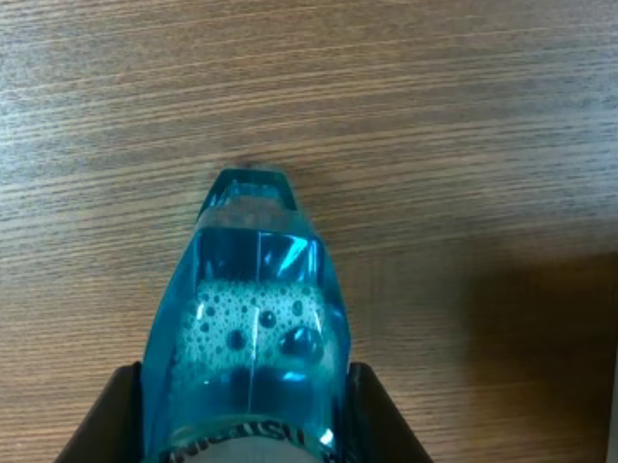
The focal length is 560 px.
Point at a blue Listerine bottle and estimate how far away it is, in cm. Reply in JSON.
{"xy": [245, 351], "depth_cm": 8.5}
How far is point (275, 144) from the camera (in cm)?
21.4
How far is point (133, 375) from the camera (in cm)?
8.7
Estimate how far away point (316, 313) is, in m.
0.09
